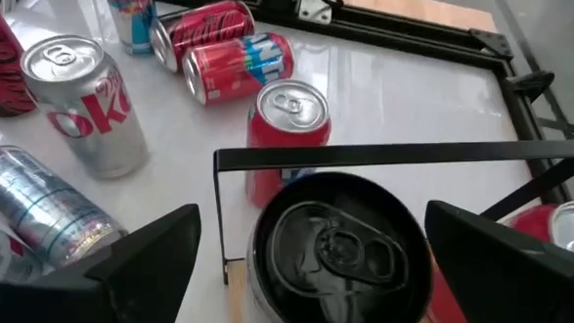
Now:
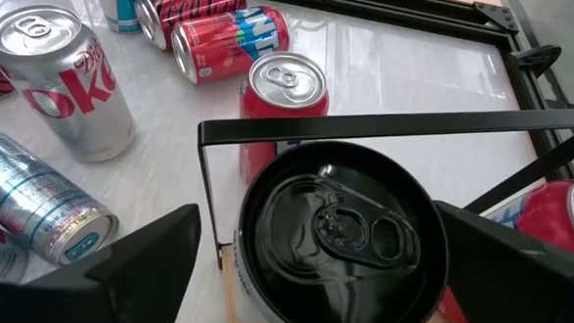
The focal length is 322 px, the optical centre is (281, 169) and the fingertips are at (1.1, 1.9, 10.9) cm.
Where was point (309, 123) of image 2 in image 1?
[313, 152]
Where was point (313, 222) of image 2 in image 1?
[316, 243]
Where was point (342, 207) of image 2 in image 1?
[342, 230]
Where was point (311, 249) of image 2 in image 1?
[314, 266]
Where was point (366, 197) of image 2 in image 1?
[363, 222]
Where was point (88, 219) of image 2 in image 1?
[102, 234]
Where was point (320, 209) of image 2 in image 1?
[322, 232]
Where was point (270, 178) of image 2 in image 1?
[279, 204]
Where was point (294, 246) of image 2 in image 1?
[298, 263]
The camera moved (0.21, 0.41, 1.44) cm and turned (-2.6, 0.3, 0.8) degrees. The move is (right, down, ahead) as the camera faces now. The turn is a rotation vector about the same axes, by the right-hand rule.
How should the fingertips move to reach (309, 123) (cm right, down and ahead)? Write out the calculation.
Match in image 1: (313, 152)
Lens distortion: small
With the camera's turn undone = (313, 152) rotated by (2.6, -0.3, -0.8) degrees = (311, 137)
Disparity in y = 137 - 123 = 14 px
Pixels from centre = 137 - 169 = -32 px
Depth = (focal length * move down - pixels from centre * move ahead) / disparity = (322 * 0.41 - (-32) * 1.44) / 14 = (132.02 - (-46.08)) / 14 = 178.1 / 14 = 12.7 cm
Right of the camera = (x - centre x) * depth / focal length = (309 - 281) * 12.7 / 322 = 1.1 cm
Down from the camera = (y - centre y) * depth / focal length = (123 - 169) * 12.7 / 322 = -1.8 cm
From the fingertips = (right, down, depth) - fingertips = (1.1, -1.8, 12.7) - (1.1, 1.9, 10.9) = (0.0, -3.7, 1.8) cm
Would closing now pinch that exact spot? no
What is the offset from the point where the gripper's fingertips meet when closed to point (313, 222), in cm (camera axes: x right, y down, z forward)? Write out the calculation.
Match in image 1: (316, 243)
Lens distortion: small
With the camera's turn undone = (316, 243) rotated by (2.6, -0.3, -0.8) degrees = (315, 227)
Disparity in y = 227 - 222 = 5 px, too small to triangulate
Estimated depth ≈ 9.3 cm
Right of the camera = (x - centre x) * depth / focal length = (313 - 281) * 9.3 / 322 = 0.9 cm
Down from the camera = (y - centre y) * depth / focal length = (222 - 169) * 9.3 / 322 = 1.5 cm
From the fingertips = (right, down, depth) - fingertips = (0.9, 1.5, 9.3) - (1.1, 1.9, 10.9) = (-0.2, -0.4, -1.6) cm
Would closing now pinch that exact spot? yes
